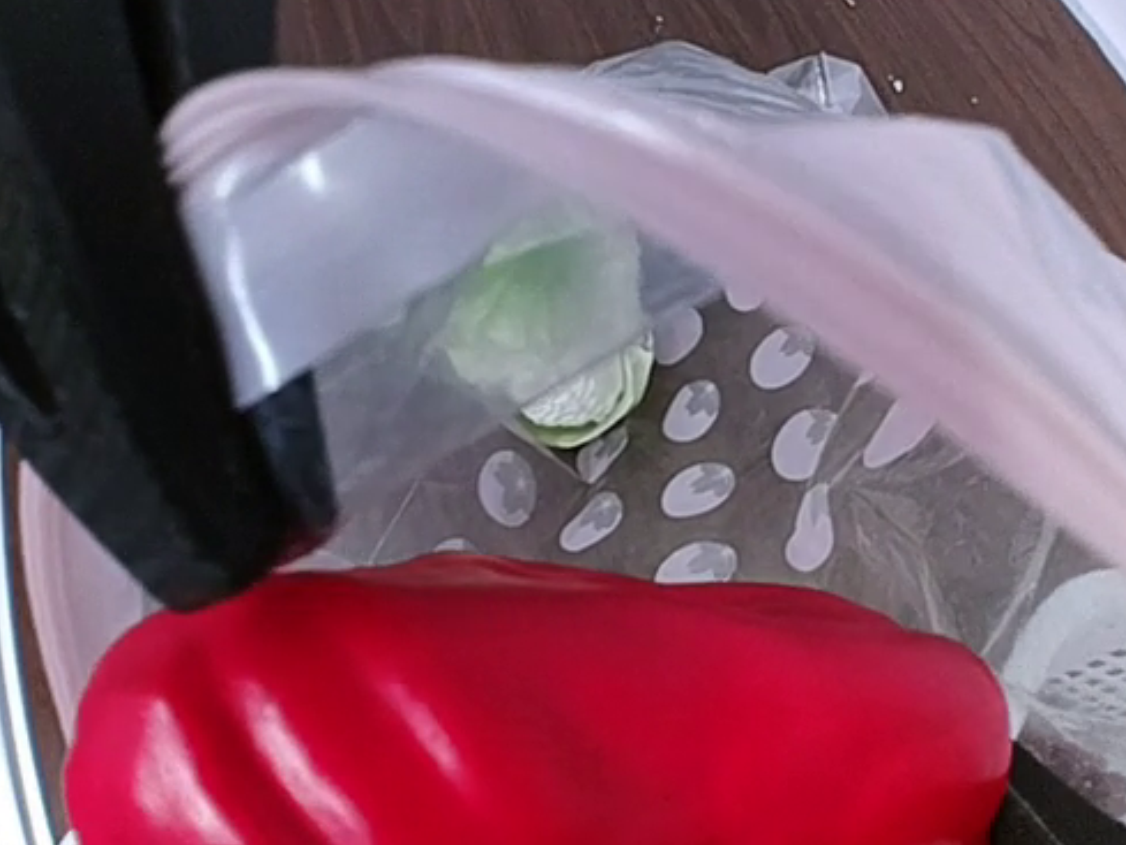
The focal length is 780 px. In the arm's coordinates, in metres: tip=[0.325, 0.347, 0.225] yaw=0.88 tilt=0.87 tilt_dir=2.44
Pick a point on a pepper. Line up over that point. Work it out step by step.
Pepper: at (542, 726)
Spot straight below the gripper: (608, 747)
Error right in the image ≈ -0.005 m
Error up in the image ≈ 0.006 m
Image right, in the arm's axes = (cos(yaw), sin(yaw)) = (cos(0.88), sin(0.88)) = (0.637, 0.771)
Image up, in the arm's axes = (-sin(yaw), cos(yaw)) = (-0.771, 0.637)
Move = error right * image right + error up * image up = -0.005 * (0.637, 0.771) + 0.006 * (-0.771, 0.637) = (-0.008, 0.000) m
Target = tip + move = (0.325, 0.347) + (-0.008, 0.000) = (0.317, 0.347) m
Length of the move = sqrt((-0.008)^2 + 0.000^2) = 0.008 m
Already lined up (within 0.02 m)? 0.008 < 0.02, so yes
